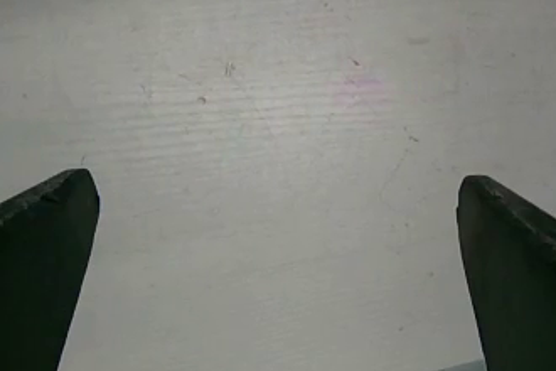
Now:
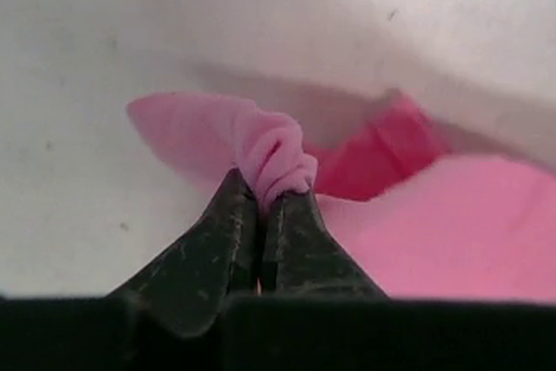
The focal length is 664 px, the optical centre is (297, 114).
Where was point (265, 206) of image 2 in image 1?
on the gripper
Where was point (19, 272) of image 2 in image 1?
out of view
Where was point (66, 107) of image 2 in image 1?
out of view
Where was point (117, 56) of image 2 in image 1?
out of view
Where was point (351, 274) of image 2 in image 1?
on the gripper
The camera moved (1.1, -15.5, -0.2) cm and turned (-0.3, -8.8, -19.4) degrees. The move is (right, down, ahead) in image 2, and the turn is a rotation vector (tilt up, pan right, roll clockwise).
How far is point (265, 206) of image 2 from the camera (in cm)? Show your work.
In image 1: it moves with the camera, so can't triangulate
Estimated depth ≈ 12.3 cm
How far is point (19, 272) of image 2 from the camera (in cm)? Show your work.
In image 1: out of view, so can't triangulate
Estimated depth ≈ 29.1 cm
